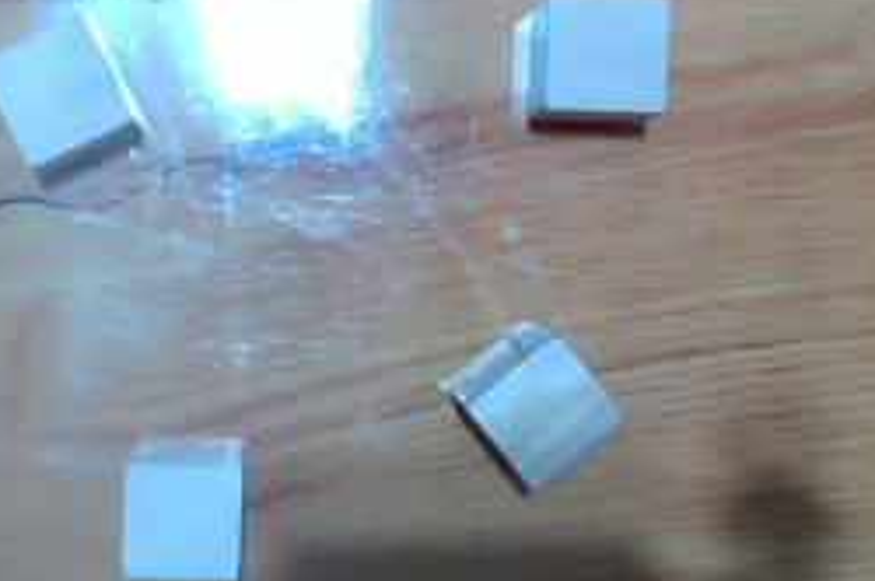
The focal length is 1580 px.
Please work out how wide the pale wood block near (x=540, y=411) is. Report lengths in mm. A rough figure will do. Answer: 31 millimeters
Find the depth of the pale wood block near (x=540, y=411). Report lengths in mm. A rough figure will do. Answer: 401 millimeters
